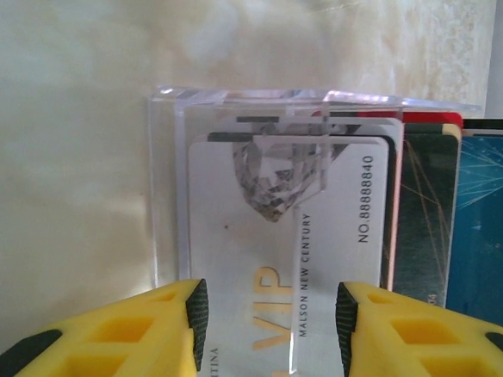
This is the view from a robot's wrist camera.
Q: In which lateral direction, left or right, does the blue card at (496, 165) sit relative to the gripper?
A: right
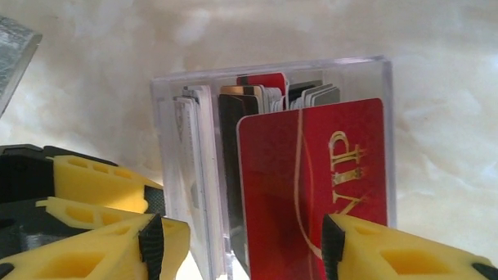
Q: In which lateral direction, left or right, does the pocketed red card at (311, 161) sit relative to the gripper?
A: right
